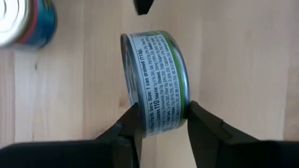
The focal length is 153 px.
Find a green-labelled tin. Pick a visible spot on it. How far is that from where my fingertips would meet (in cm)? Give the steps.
Where the fingertips would meet: pixel (162, 109), depth ≈ 10.9 cm
Green-labelled tin: pixel (156, 79), depth ≈ 8.9 cm
Ahead = object depth - fingertip depth = 8.9 - 10.9 = -2.0 cm
Right of the fingertips ≈ -0.6 cm
Down from the fingertips ≈ -2.1 cm
Distance = sqrt(ahead^2 + right^2 + down^2) = sqrt((-2.0)^2 + (-0.6)^2 + (-2.1)^2) = 3.0 cm
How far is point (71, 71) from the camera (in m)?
0.194
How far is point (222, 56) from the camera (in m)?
0.174
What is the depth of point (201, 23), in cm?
17.5
